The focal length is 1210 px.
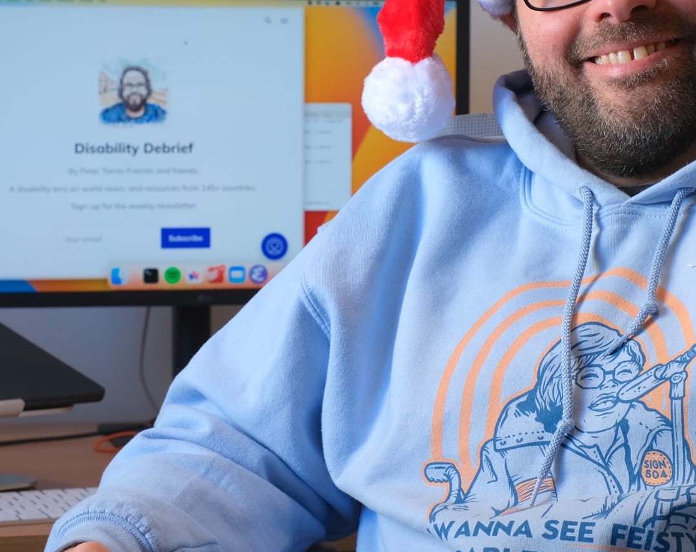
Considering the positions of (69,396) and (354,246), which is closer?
(354,246)

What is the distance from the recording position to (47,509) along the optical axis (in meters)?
1.15

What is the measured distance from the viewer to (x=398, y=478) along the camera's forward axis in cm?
100

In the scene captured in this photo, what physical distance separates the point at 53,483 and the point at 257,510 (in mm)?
356

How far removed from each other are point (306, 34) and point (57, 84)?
0.32 meters

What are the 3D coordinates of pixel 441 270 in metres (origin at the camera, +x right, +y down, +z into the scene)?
(0.08, 0.00, 1.06)

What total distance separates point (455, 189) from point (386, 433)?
23 centimetres

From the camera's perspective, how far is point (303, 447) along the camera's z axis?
1080 mm

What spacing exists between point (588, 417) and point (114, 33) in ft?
2.87

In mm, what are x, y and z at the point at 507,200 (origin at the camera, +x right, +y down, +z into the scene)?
(147, -69, 1100)

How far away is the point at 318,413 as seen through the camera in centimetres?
109

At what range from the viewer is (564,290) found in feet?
3.30

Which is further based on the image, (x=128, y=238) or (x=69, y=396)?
(x=128, y=238)

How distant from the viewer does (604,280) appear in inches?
39.1

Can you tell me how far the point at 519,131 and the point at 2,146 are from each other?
0.74 meters

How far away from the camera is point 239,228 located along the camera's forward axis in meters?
1.56

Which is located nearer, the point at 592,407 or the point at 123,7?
the point at 592,407

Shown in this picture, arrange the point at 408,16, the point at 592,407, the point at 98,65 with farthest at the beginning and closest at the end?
1. the point at 98,65
2. the point at 408,16
3. the point at 592,407

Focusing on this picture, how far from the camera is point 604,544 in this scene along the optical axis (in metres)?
0.89

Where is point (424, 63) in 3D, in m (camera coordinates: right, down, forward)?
(0.07, -0.20, 1.12)

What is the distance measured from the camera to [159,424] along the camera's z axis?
43.7 inches

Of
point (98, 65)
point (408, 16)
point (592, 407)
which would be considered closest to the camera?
point (592, 407)

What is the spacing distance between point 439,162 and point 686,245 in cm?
25
